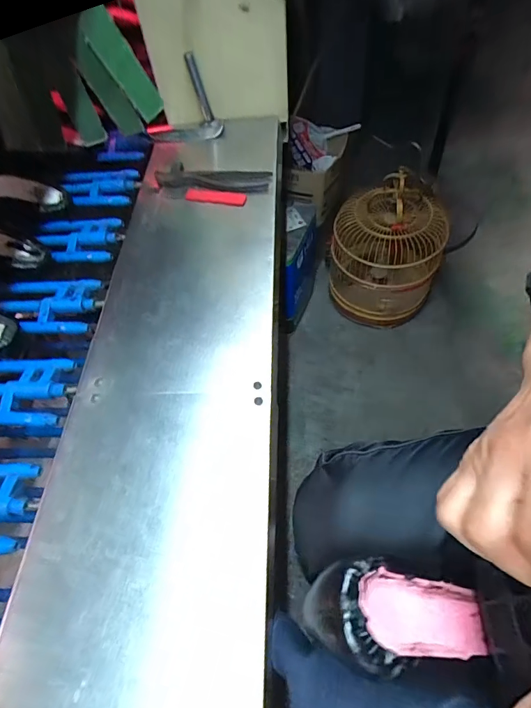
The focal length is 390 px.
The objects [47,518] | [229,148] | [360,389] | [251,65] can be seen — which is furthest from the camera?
[360,389]

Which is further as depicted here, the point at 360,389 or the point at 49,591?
the point at 360,389

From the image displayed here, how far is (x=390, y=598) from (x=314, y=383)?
1.05 metres

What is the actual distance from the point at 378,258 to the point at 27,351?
3.454 ft

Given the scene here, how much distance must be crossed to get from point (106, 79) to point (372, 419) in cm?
106.1

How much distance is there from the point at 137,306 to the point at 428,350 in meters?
1.10

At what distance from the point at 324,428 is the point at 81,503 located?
893 millimetres

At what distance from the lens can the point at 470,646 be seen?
0.765 feet

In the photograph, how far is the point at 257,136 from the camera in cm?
73.4

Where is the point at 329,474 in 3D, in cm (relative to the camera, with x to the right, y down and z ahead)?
(5.7, 10.6, 34.6)

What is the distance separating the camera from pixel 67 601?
0.35 meters

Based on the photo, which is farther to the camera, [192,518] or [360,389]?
[360,389]

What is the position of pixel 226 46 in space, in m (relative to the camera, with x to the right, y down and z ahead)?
(-0.068, -0.532, 0.681)

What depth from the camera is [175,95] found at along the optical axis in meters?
0.72

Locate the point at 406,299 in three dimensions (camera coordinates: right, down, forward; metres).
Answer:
(0.459, -0.178, 1.280)

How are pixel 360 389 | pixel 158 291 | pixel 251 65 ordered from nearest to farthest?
pixel 158 291, pixel 251 65, pixel 360 389

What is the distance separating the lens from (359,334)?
1400 millimetres

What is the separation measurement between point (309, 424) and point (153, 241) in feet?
2.60

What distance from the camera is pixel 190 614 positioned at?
0.34m

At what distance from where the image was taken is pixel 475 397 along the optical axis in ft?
4.09

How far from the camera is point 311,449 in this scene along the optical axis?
115.7cm

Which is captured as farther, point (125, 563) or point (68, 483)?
point (68, 483)

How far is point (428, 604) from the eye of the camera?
241 millimetres
